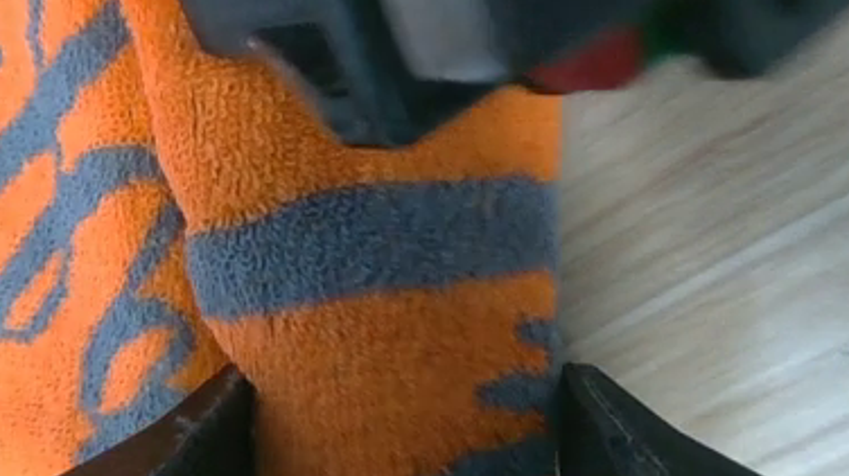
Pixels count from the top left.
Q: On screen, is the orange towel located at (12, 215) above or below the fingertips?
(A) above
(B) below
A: A
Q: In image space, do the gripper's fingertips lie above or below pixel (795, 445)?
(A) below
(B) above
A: B
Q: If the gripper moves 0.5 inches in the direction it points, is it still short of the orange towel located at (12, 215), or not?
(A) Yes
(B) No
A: A
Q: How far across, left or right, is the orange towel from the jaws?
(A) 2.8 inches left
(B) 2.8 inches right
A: A
